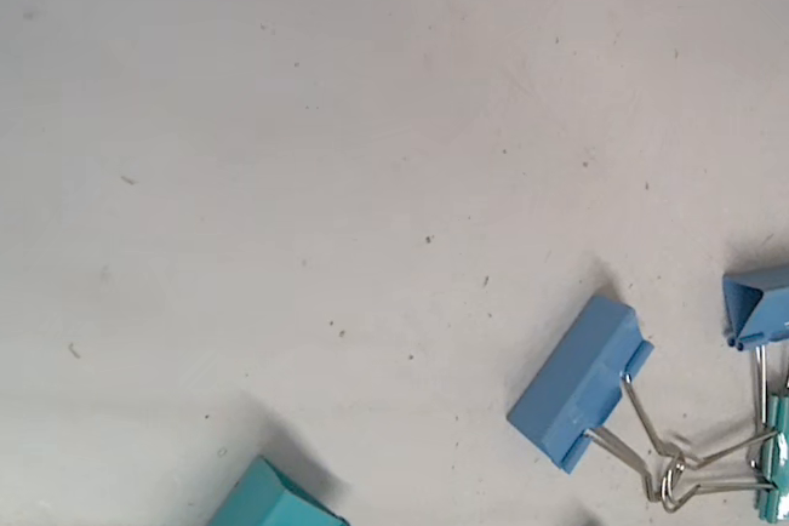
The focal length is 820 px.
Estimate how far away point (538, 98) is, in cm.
25.8
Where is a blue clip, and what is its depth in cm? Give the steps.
Position in the image: (569, 401)
Opposite edges: (536, 446), (633, 311)
Apparent size = sqrt((633 - 536)^2 + (446 - 311)^2) = 166 px
True size: about 5.2 cm
Depth = focal length * true size / apparent size = 820 * 5.2 / 166 = 25.7 cm
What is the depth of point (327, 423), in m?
0.24
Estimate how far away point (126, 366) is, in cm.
20.8
